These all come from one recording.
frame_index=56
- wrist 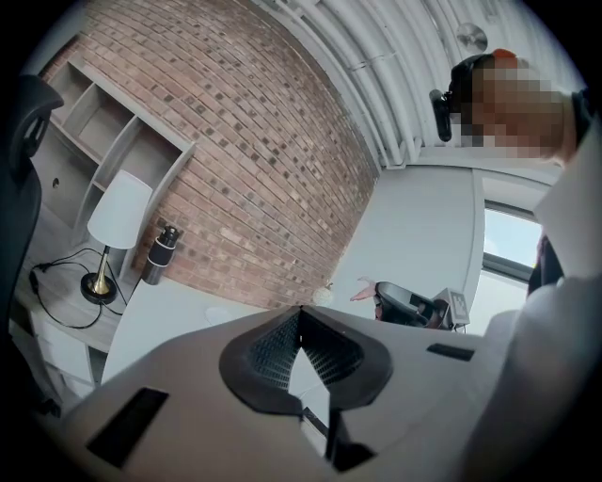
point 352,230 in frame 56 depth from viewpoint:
5 feet.
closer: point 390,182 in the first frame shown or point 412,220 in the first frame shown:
Point 412,220 in the first frame shown.
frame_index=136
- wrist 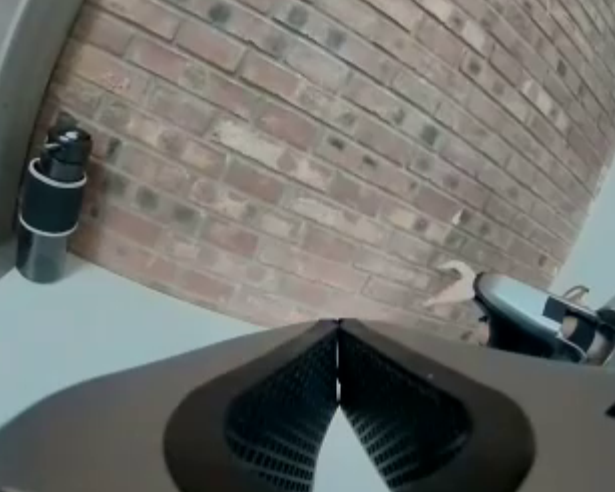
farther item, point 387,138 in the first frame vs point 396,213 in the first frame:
Point 396,213 in the first frame.
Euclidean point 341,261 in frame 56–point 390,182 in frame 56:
4 feet.
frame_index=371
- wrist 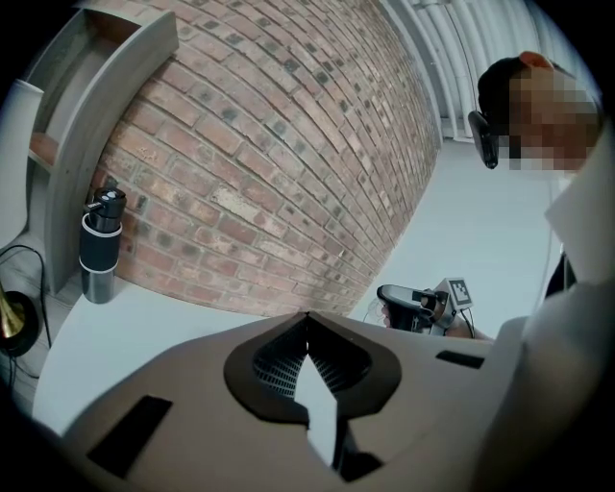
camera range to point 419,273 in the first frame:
3 feet.
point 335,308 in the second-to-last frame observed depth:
2 feet.
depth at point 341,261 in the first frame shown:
5 feet.
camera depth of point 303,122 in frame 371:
1 foot.
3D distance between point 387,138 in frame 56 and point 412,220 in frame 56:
3 feet.
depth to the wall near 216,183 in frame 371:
1 foot.
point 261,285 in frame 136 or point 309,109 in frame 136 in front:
Point 309,109 in frame 136.
